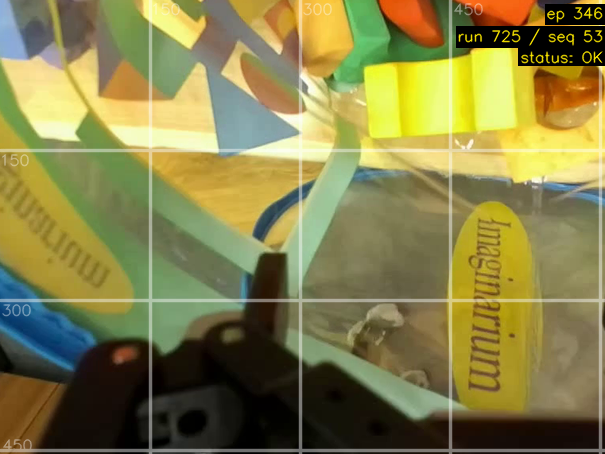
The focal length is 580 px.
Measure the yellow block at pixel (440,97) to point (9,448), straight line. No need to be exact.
253 cm
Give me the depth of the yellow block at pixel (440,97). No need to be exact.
I'd estimate 28 cm.
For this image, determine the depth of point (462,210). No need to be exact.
Its depth is about 38 cm.
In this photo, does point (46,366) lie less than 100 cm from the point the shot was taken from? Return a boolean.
False
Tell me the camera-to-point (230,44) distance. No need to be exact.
About 25 cm from the camera.
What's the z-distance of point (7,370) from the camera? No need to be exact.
263 cm, roughly.
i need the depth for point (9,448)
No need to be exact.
233 cm or so.
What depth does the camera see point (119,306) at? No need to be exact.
Roughly 19 cm from the viewpoint.
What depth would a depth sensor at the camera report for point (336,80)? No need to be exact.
Somewhere near 32 cm.
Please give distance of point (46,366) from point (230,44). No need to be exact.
I'd say 260 cm.
